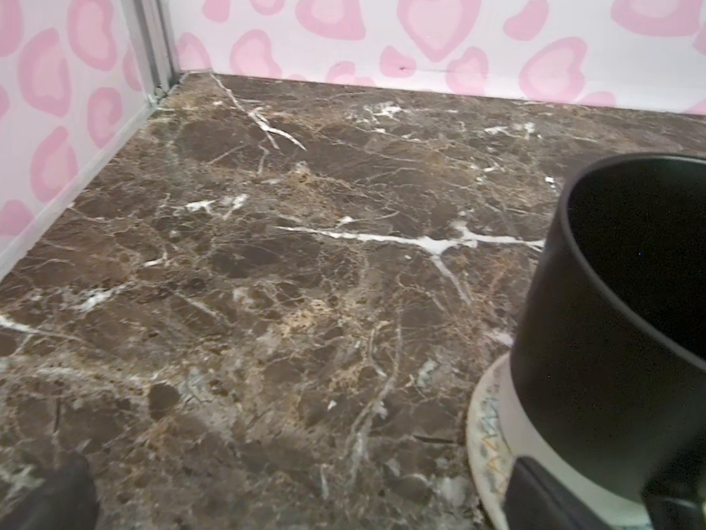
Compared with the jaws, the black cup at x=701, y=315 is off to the right.
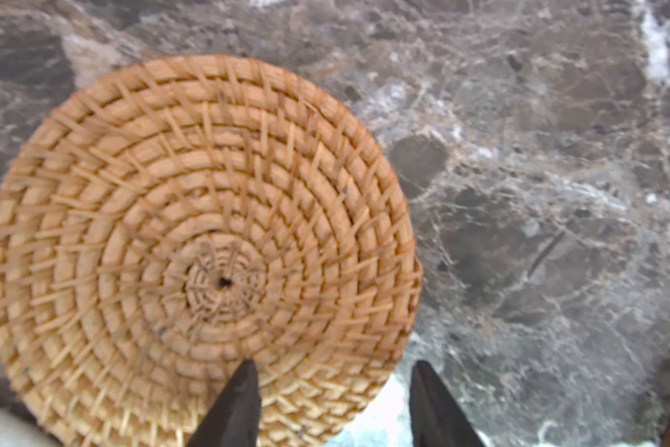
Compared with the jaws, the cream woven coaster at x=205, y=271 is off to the left.
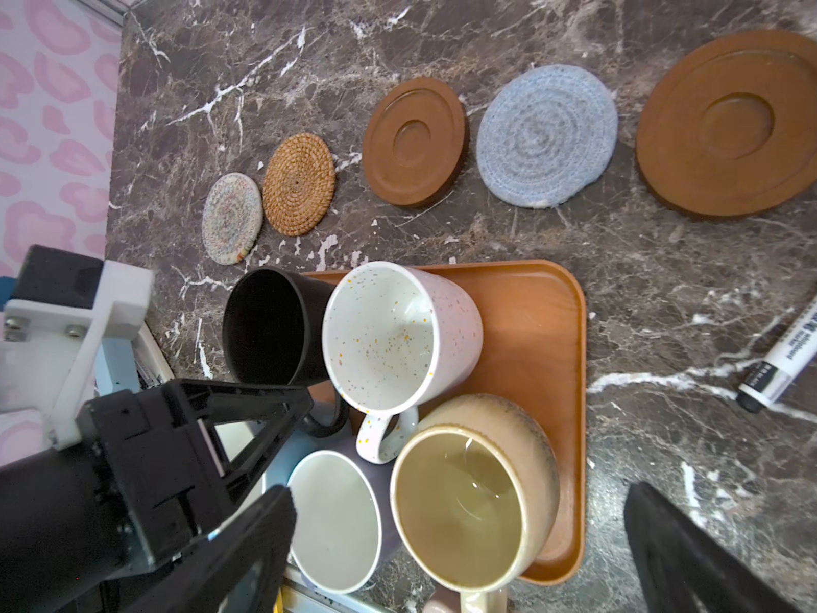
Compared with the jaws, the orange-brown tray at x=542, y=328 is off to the right.
